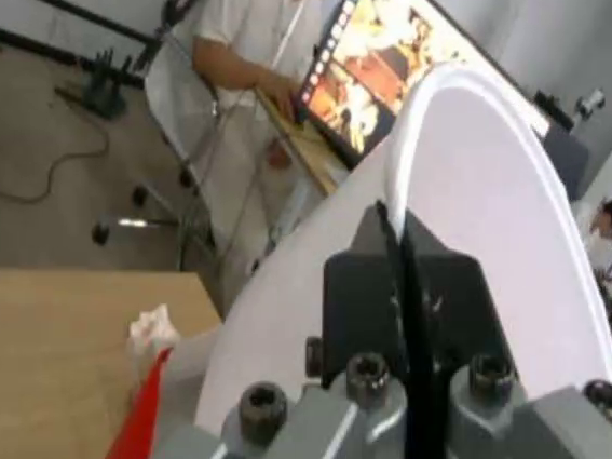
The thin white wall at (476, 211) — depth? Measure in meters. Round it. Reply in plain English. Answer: Somewhere near 0.2 metres.
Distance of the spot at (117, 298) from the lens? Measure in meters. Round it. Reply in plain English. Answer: 0.7 metres, roughly.
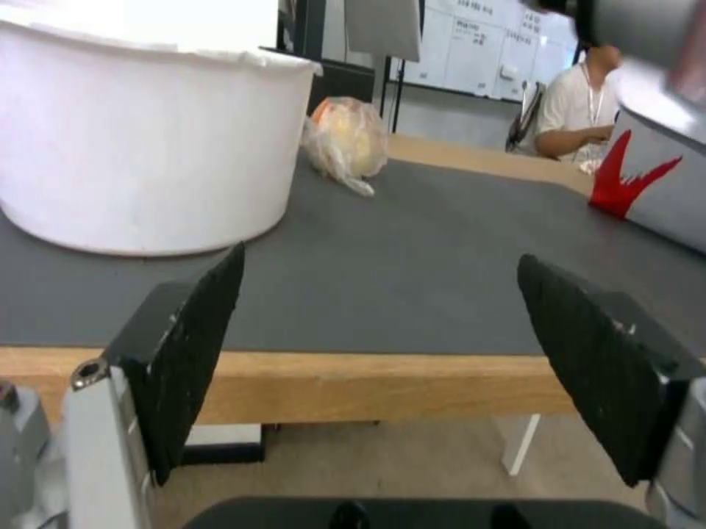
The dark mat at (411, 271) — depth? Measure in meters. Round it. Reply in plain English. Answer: Somewhere near 0.3 metres.
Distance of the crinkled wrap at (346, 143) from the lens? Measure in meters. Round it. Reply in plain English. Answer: 0.4 metres, roughly.
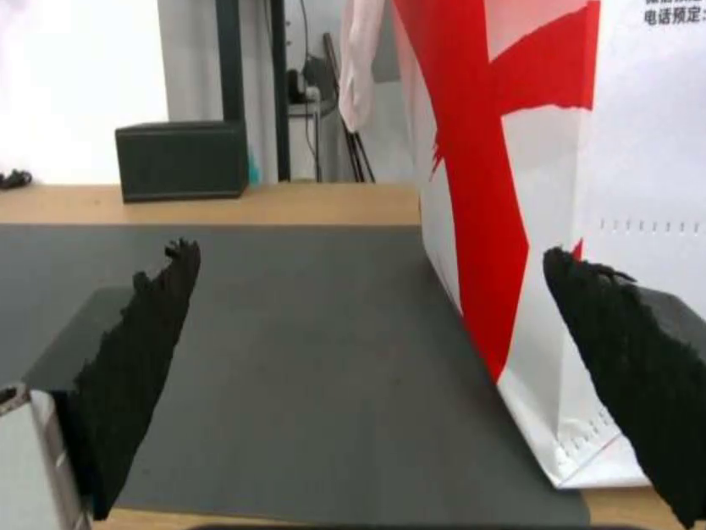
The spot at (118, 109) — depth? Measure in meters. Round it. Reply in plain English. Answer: Somewhere near 0.8 metres.
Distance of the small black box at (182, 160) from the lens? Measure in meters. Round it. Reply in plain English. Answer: 0.7 metres, roughly.
